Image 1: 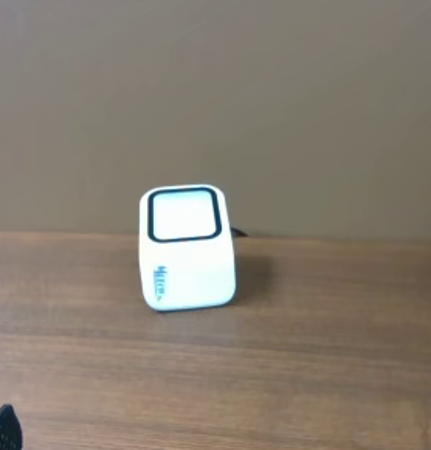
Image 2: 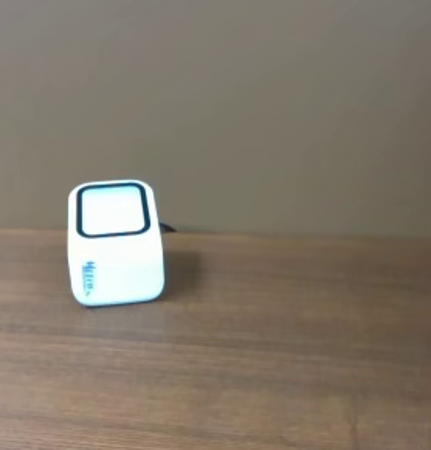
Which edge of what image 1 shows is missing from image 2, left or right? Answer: left
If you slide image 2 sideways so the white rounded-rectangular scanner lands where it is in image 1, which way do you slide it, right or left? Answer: right
